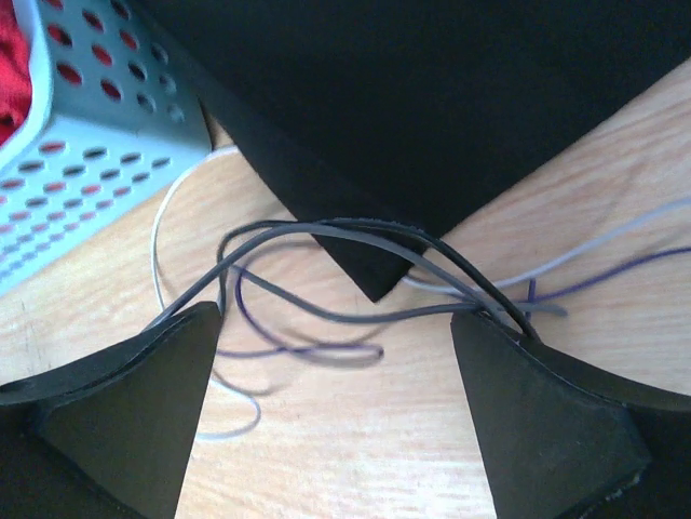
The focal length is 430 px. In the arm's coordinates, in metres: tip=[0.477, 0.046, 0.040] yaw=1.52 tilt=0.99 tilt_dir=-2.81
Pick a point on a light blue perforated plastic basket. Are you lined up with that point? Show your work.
Light blue perforated plastic basket: at (113, 127)
Going straight down, the gripper lands at: (364, 307)
Offset right in the picture ≈ -0.066 m
Offset up in the picture ≈ 0.067 m
Picture right, in the arm's axes = (cos(yaw), sin(yaw)) = (cos(1.52), sin(1.52)) = (0.051, 0.999)
Picture up, in the arm's axes = (-sin(yaw), cos(yaw)) = (-0.999, 0.051)
Move = offset right × picture right + offset up × picture up = -0.066 × (0.051, 0.999) + 0.067 × (-0.999, 0.051) = (-0.070, -0.063) m
Goal = tip + move = (0.477, 0.046) + (-0.070, -0.063) = (0.407, -0.017) m
Length of the move = √((-0.070)² + (-0.063)²) = 0.094 m
Lined up (within 0.02 m)? 0.094 ≥ 0.02, so no
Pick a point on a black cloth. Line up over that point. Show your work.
Black cloth: at (400, 110)
Going straight down, the gripper lands at: (364, 307)
Offset right in the picture ≈ 0.025 m
Offset up in the picture ≈ 0.068 m
Picture right, in the arm's axes = (cos(yaw), sin(yaw)) = (cos(1.52), sin(1.52)) = (0.051, 0.999)
Picture up, in the arm's axes = (-sin(yaw), cos(yaw)) = (-0.999, 0.051)
Move = offset right × picture right + offset up × picture up = 0.025 × (0.051, 0.999) + 0.068 × (-0.999, 0.051) = (-0.067, 0.028) m
Goal = tip + move = (0.477, 0.046) + (-0.067, 0.028) = (0.410, 0.074) m
Length of the move = √((-0.067)² + 0.028²) = 0.073 m
Lined up before moving (within 0.02 m)? 0.073 ≥ 0.02, so no
